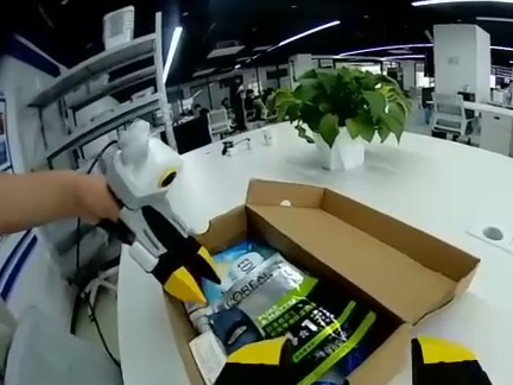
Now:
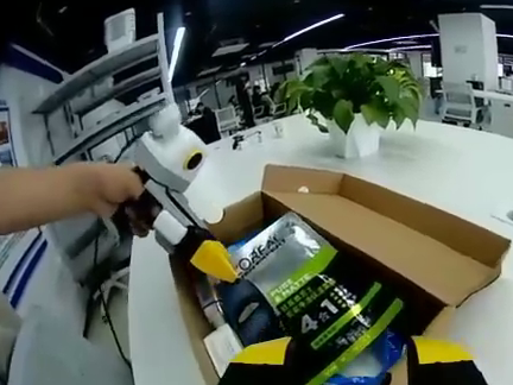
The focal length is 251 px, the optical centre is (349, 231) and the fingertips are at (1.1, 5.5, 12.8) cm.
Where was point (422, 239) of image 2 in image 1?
[395, 255]
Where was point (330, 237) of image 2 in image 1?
[307, 253]
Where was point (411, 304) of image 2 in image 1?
[382, 317]
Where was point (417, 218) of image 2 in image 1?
[392, 234]
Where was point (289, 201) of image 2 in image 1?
[270, 216]
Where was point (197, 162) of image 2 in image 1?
[171, 180]
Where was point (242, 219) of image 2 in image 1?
[227, 231]
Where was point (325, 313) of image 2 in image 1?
[305, 331]
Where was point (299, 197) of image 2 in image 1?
[281, 211]
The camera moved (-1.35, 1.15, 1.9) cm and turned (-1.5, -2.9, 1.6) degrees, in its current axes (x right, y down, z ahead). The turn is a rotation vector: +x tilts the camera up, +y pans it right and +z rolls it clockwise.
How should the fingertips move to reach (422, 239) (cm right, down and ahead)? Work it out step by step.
Match in image 1: (395, 255)
Lens distortion: too large to triangulate
Depth ≈ 30.6 cm
Right of the camera ≈ 9.1 cm
Down from the camera ≈ 1.0 cm
From the fingertips = (right, down, depth) - fingertips = (9.1, 1.0, 30.6) - (1.1, 5.5, 12.8) = (8.0, -4.5, 17.8) cm
Would the fingertips close on that exact spot? no
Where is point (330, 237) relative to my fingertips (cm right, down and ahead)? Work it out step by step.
Match in image 1: (307, 253)
Lens distortion: too large to triangulate
Depth ≈ 23.4 cm
Right of the camera = (x - centre x) × depth / focal length = (330 - 349) × 23.4 / 251 = -1.8 cm
Down from the camera = (y - centre y) × depth / focal length = (237 - 231) × 23.4 / 251 = 0.6 cm
From the fingertips = (right, down, depth) - fingertips = (-1.8, 0.6, 23.4) - (1.1, 5.5, 12.8) = (-2.9, -4.9, 10.6) cm
Would the fingertips close on that exact spot? no
